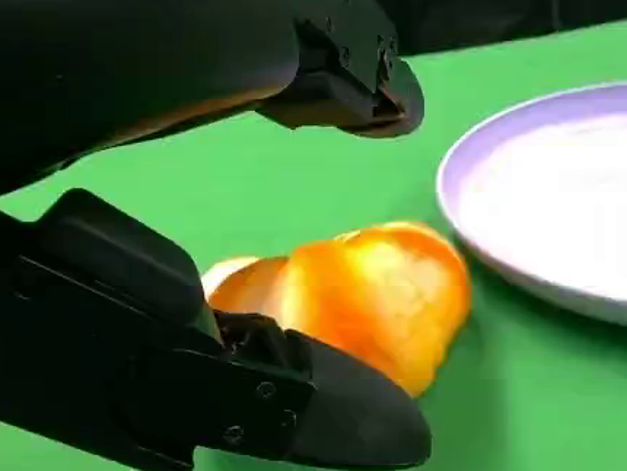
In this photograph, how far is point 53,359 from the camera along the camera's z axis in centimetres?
8.4

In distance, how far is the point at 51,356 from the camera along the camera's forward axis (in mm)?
84

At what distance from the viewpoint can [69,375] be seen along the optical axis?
86 mm

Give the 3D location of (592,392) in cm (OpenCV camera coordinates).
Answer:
(8.7, 4.9, 17.9)

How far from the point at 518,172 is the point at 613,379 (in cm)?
14.5

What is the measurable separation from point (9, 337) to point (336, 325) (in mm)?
97

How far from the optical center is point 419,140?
1.237 feet

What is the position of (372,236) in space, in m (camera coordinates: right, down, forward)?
(0.020, 0.001, 0.195)

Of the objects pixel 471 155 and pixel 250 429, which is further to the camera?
pixel 471 155

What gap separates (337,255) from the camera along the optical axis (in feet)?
0.592

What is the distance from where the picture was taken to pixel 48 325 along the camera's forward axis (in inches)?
3.25

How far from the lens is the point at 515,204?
28.0 cm

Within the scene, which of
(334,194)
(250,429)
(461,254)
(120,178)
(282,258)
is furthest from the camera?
(120,178)

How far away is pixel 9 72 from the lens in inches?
2.38

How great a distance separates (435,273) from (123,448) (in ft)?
0.403

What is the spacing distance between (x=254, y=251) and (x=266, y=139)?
163mm

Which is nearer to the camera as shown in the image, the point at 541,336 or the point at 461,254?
the point at 541,336
